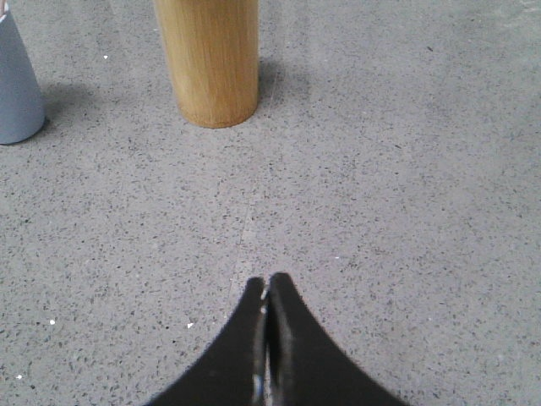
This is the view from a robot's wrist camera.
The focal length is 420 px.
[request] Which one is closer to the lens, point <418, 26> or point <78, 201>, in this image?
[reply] point <78, 201>
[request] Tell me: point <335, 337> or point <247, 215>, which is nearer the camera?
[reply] point <335, 337>
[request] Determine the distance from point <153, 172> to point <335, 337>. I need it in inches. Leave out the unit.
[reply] 7.8
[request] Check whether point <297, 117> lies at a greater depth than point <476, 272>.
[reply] yep
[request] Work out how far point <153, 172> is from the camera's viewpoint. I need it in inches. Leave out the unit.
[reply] 13.9
